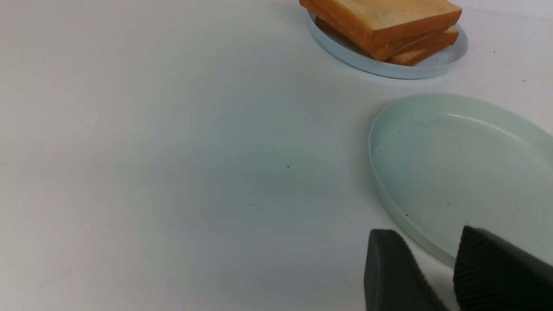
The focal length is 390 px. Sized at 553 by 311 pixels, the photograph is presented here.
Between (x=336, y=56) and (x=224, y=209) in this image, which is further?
(x=336, y=56)

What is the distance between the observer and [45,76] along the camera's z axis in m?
0.315

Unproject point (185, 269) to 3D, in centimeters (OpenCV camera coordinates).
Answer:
(-5.3, 6.3, 22.4)

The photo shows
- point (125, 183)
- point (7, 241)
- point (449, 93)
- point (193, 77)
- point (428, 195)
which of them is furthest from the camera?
point (449, 93)

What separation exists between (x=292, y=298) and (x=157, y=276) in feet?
0.251

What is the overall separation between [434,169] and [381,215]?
70 mm

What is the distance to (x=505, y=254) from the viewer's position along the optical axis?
0.100 m

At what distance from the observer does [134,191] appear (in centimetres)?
25.4

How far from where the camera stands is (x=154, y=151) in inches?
11.00

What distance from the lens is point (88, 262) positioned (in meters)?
0.217

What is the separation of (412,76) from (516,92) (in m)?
0.122

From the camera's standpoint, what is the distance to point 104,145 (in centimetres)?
27.6

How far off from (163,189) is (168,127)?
0.060 m

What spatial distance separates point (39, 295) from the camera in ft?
0.660

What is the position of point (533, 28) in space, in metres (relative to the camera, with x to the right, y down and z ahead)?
(0.355, -0.184, 0.545)

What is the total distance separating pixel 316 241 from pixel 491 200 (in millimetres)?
147

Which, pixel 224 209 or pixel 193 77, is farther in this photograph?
pixel 193 77

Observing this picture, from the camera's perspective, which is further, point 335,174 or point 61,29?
point 61,29

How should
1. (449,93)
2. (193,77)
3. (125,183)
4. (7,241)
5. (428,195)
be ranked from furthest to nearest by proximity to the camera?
(449,93) → (193,77) → (428,195) → (125,183) → (7,241)

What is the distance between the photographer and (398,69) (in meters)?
0.383

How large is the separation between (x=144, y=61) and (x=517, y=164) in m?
0.335

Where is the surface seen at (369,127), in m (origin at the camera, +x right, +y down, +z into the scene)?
(0.078, -0.028, 0.339)

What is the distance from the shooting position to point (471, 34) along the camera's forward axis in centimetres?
49.8
